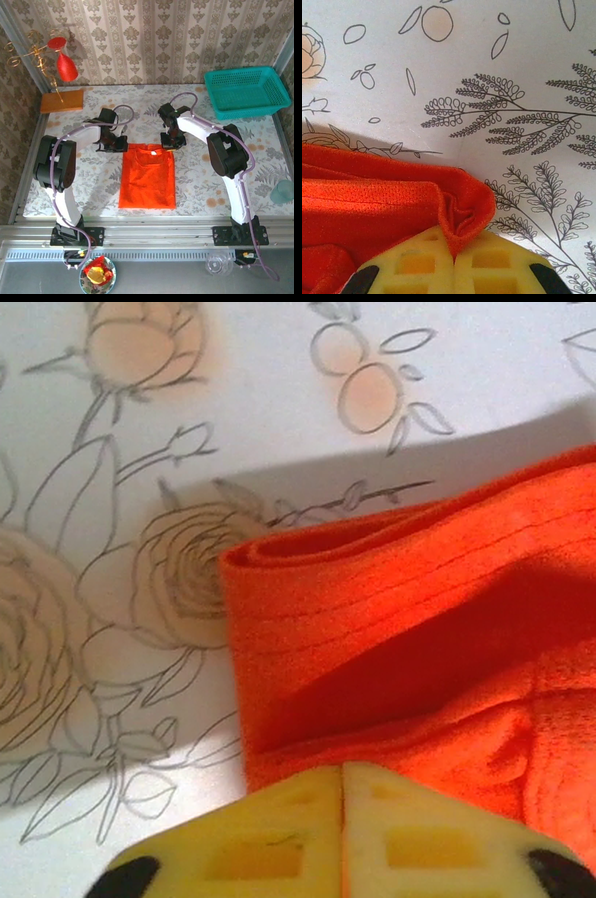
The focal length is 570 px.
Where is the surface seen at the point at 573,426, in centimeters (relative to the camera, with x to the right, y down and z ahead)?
(5.9, -3.7, 11.6)

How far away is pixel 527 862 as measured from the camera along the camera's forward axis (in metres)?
0.060

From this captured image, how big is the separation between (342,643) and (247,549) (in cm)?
2.3

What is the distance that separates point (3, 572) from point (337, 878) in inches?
2.63

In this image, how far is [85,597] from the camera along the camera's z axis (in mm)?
94

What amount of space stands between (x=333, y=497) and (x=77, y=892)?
86 mm

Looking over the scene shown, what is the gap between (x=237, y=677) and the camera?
100 mm

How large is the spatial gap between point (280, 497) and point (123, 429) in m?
0.028

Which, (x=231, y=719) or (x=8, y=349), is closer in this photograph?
(x=8, y=349)

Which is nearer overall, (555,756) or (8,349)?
(8,349)

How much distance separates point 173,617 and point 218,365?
1.68 inches

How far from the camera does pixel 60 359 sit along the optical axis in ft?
0.279

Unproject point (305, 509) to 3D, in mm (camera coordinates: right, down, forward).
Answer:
(1, -16, 102)

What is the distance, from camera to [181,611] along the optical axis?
0.328 feet

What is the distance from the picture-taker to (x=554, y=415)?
11.4 centimetres

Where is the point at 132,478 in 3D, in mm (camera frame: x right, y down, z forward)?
(-27, -19, 92)

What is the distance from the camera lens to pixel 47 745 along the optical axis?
0.098 meters

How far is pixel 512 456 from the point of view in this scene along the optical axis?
113mm

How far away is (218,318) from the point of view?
90 millimetres

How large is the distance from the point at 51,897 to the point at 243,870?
0.053 m
